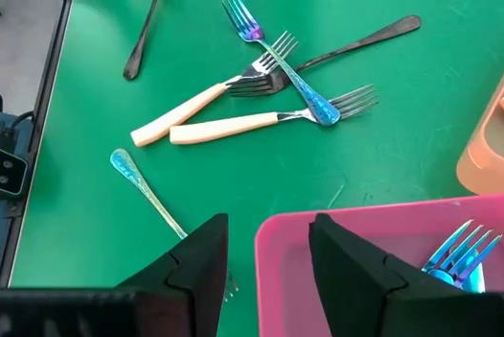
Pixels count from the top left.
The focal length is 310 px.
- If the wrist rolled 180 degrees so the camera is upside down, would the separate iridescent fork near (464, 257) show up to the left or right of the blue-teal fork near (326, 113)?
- left
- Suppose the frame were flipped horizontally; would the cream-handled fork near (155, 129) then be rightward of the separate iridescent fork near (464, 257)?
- yes
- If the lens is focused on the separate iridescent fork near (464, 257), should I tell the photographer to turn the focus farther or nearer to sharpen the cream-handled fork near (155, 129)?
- farther
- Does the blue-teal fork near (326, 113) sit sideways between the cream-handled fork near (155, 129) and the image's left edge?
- no
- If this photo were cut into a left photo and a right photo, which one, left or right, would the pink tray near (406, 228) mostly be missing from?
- left
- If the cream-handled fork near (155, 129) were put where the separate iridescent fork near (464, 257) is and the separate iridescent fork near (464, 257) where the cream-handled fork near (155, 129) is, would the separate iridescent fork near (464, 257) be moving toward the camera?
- no
